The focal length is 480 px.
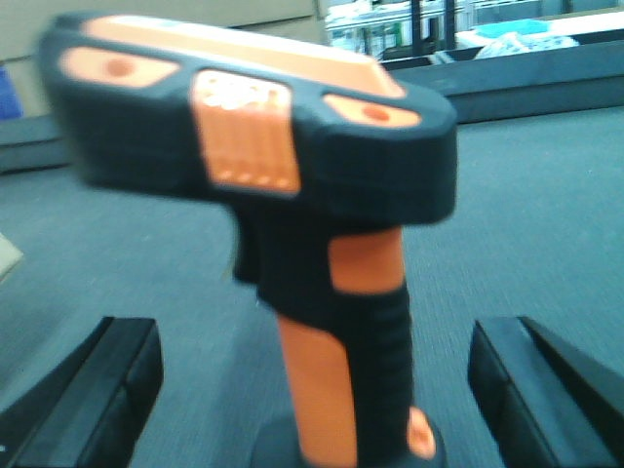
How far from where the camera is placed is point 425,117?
4.85 inches

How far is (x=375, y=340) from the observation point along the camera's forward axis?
15.4 centimetres

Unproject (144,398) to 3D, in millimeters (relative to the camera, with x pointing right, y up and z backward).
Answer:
(-35, -37, -99)

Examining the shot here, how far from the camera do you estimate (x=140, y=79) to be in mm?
112

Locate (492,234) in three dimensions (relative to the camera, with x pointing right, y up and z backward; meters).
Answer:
(0.139, -0.012, -0.380)

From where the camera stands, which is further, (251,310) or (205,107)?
(251,310)

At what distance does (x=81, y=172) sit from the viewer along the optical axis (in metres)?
0.11

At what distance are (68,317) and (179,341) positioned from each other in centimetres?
9.9

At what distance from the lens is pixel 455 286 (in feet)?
1.06

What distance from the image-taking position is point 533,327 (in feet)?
0.33

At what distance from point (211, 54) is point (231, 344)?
0.684 ft

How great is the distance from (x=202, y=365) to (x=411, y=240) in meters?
0.19

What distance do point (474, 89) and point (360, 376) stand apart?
1.868ft

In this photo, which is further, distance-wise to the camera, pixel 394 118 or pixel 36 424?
pixel 394 118

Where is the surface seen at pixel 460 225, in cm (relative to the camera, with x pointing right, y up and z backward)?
(12.0, -0.6, -40.0)

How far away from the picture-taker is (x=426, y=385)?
247 millimetres

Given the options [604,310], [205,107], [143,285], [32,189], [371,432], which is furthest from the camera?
[32,189]

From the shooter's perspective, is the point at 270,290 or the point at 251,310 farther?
the point at 251,310

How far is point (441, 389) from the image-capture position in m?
0.24

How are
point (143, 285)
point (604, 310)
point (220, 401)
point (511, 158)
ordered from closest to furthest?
point (220, 401)
point (604, 310)
point (143, 285)
point (511, 158)

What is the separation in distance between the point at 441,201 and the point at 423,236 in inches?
10.70

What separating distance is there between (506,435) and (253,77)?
0.10m

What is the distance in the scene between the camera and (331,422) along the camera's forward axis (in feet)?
0.56
